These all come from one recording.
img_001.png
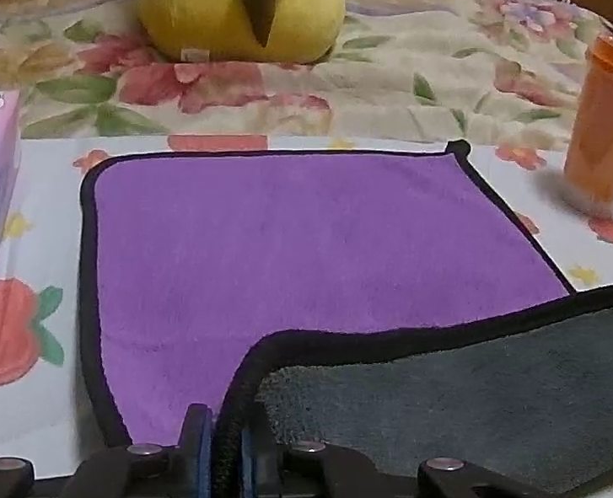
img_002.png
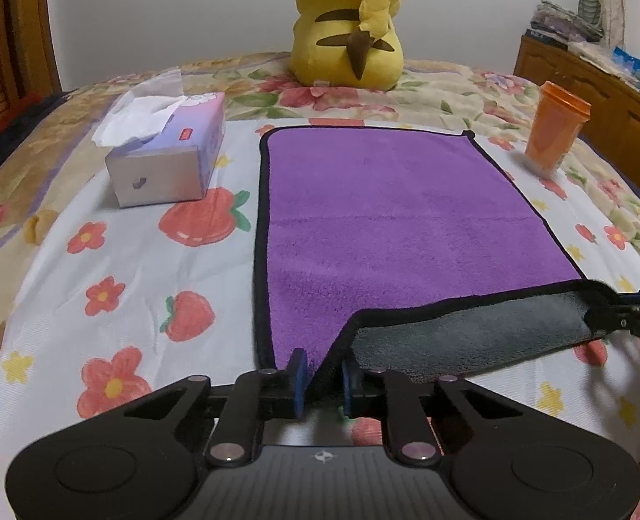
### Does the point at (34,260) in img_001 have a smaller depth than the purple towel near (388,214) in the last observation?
no

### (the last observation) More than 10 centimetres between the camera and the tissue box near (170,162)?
yes

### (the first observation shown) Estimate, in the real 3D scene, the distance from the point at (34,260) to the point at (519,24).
92.4 centimetres

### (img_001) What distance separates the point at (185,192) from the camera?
40.0 centimetres

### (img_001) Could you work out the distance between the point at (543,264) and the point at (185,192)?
24.0 centimetres

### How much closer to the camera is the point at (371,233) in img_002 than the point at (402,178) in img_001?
20.7 centimetres

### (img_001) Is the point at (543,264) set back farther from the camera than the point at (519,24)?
no

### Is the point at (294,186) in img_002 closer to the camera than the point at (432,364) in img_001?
no

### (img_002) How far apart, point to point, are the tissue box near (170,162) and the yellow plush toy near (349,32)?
46.5 centimetres

